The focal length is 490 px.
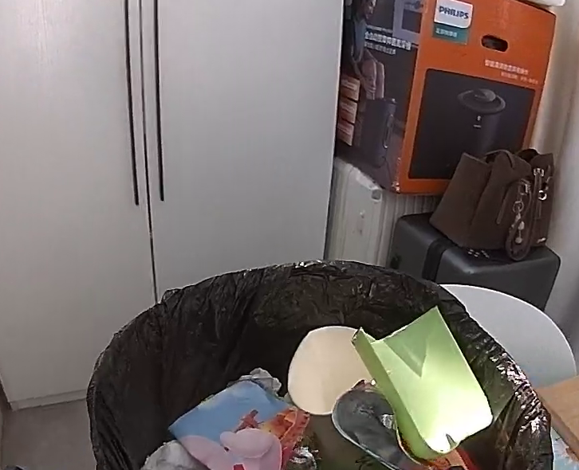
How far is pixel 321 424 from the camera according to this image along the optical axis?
276mm

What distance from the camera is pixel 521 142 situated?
1195 mm

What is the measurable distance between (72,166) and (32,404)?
75.9cm

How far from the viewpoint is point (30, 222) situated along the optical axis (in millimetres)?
1076

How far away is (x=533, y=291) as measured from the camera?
110.6 centimetres

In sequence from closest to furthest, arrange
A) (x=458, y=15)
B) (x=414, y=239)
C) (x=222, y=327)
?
1. (x=222, y=327)
2. (x=458, y=15)
3. (x=414, y=239)

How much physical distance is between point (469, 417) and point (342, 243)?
1.131m

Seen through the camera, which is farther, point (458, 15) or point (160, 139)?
point (160, 139)

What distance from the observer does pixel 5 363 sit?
1189 millimetres

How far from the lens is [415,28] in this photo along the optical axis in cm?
97.5

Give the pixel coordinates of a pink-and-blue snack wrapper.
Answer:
(234, 437)

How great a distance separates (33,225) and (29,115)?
0.906ft

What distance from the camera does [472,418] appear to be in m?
0.267

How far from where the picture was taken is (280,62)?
1166mm

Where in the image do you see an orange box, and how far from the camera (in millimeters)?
[457, 85], 1049 millimeters

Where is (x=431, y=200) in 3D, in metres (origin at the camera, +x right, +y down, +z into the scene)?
(0.360, -0.097, 1.216)

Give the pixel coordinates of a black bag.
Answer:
(122, 420)

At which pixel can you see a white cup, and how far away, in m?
(321,372), 0.316 m

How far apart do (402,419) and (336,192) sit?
1.158 metres

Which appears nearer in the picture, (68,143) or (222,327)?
(222,327)

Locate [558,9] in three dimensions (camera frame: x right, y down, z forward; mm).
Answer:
(701, -616, 1044)
